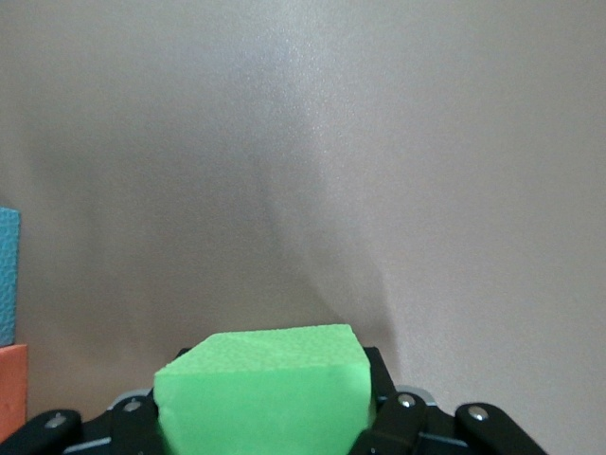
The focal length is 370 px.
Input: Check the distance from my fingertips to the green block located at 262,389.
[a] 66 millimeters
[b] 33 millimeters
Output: [a] 66 millimeters
